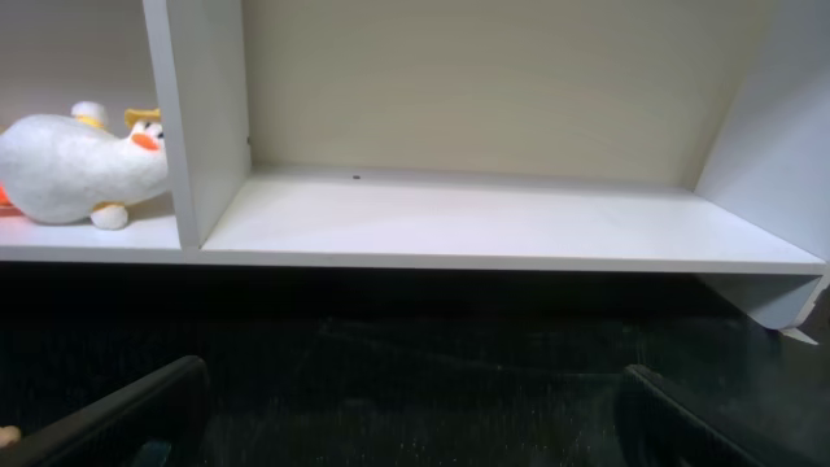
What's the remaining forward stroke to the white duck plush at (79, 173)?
195 mm
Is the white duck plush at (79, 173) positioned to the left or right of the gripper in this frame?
left
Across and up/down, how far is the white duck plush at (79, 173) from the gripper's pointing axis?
230 mm left and 23 mm down
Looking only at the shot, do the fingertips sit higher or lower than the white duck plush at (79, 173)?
lower
